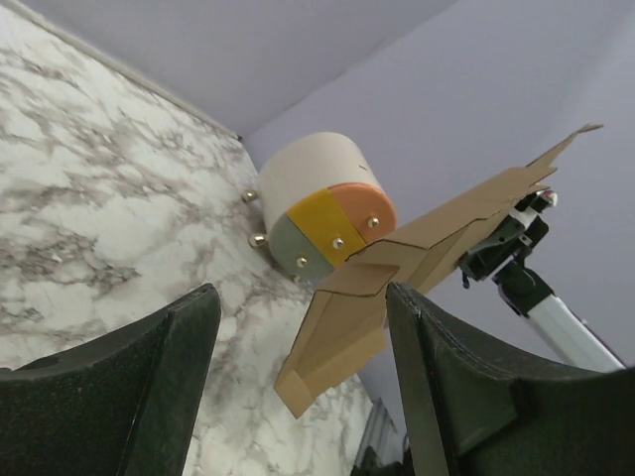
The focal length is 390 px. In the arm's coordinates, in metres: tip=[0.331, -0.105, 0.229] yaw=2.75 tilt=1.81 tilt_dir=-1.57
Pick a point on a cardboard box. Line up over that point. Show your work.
Cardboard box: pixel (438, 233)
Going straight down, the gripper lands: left of the image
Gap right in the image ≈ 0.047 m
Gap up in the image ≈ 0.079 m
Image right, in the arm's axes = (cos(yaw), sin(yaw)) = (cos(2.75), sin(2.75)) = (-0.924, 0.382)
Image up, in the arm's axes = (-sin(yaw), cos(yaw)) = (-0.382, -0.924)
Move = gap right × image right + gap up × image up = 0.047 × (-0.924, 0.382) + 0.079 × (-0.382, -0.924) = (-0.074, -0.055) m
Goal = tip + move = (0.331, -0.105) + (-0.074, -0.055) = (0.257, -0.160) m
Length of the move = √((-0.074)² + (-0.055)²) = 0.092 m
Lined up before the move (within 0.02 m)? 0.092 ≥ 0.02, so no
